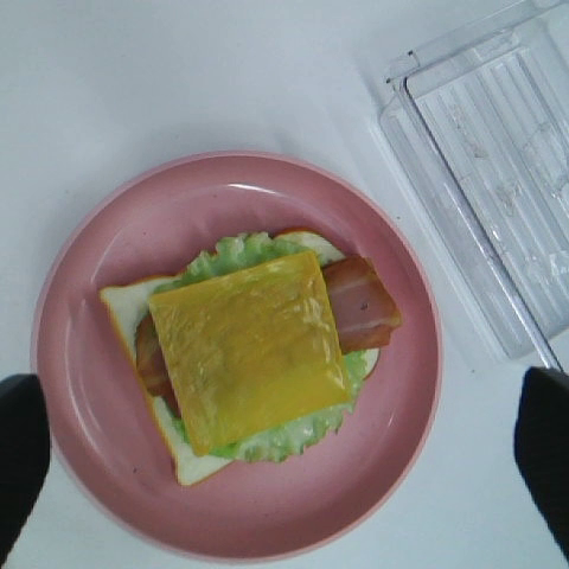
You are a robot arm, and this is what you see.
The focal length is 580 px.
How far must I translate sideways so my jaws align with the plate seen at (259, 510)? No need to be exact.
1 centimetre to the left
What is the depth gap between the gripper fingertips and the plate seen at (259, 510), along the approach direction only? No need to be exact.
14 centimetres
